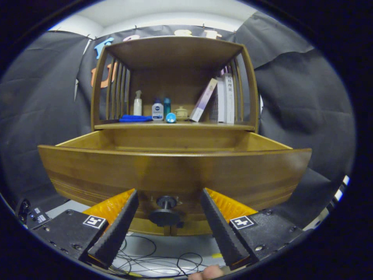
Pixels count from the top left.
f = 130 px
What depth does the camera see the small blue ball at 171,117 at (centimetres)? Roughly 38.1 cm
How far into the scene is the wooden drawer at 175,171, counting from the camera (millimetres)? Roughly 137 mm
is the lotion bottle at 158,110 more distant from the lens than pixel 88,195 Yes
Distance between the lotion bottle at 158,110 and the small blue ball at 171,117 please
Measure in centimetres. Roughly 29.1 cm
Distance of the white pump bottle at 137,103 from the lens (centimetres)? Roughly 61.2 cm
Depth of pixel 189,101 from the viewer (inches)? Roughly 26.8 in
